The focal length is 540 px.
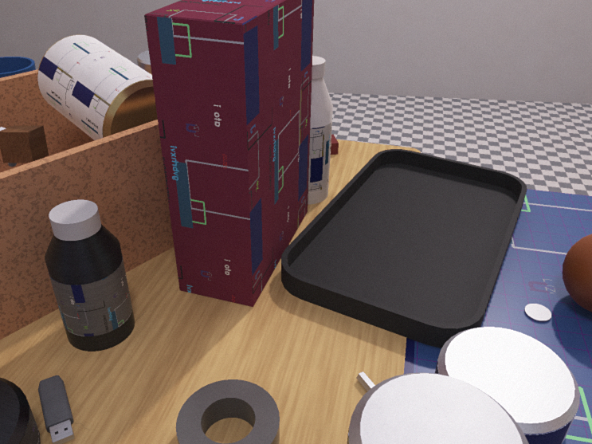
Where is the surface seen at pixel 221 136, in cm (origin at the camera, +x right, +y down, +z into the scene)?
(-4.9, -5.6, 35.9)

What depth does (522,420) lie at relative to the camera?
1.009ft

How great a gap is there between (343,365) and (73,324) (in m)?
0.190

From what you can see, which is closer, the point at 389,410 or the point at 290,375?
the point at 389,410

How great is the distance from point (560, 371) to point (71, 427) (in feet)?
0.994

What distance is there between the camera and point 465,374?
1.101ft

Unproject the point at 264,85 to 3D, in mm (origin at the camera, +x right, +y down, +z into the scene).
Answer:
(-21, -92, 367)

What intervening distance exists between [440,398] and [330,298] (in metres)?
0.218

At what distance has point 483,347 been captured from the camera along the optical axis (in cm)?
35.4

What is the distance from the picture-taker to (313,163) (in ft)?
1.781

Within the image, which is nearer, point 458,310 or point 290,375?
point 290,375

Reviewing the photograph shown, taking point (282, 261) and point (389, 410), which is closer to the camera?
point (389, 410)

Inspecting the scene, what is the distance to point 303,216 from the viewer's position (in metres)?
0.540

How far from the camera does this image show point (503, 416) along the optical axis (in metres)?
0.203

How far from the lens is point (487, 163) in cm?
240.9

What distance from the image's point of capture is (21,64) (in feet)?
2.045

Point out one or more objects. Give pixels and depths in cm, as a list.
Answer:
- USB stick [56, 410]: 34.1 cm
- can [517, 381]: 33.1 cm
- bottle [88, 277]: 35.8 cm
- tray [409, 245]: 50.3 cm

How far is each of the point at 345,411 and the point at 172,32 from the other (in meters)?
0.261
